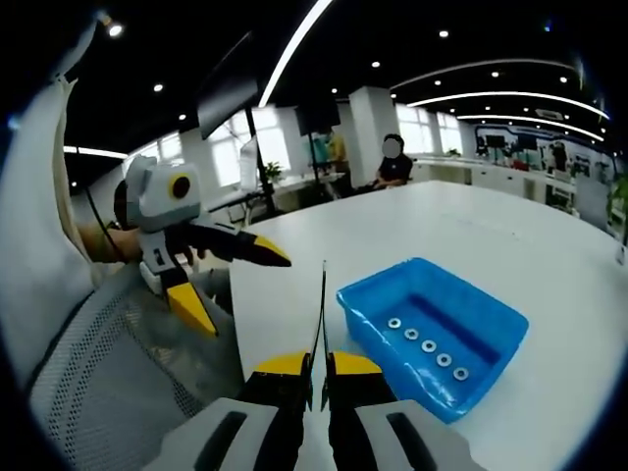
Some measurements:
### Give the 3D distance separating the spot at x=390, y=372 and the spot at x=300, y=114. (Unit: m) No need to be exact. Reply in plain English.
The vector from the spot at x=390, y=372 to the spot at x=300, y=114 has a length of 2.1m.

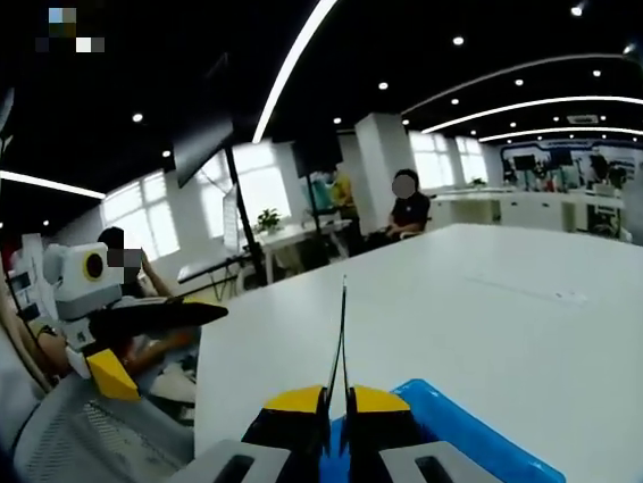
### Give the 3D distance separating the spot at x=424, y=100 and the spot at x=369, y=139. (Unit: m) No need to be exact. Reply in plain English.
The vector from the spot at x=424, y=100 to the spot at x=369, y=139 has a length of 1.2m.

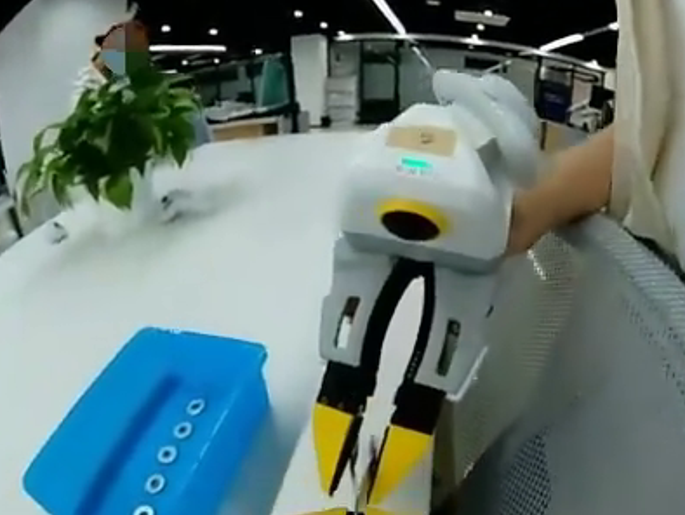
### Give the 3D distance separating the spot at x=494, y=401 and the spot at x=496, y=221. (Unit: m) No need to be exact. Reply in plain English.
The vector from the spot at x=494, y=401 to the spot at x=496, y=221 has a length of 0.2m.

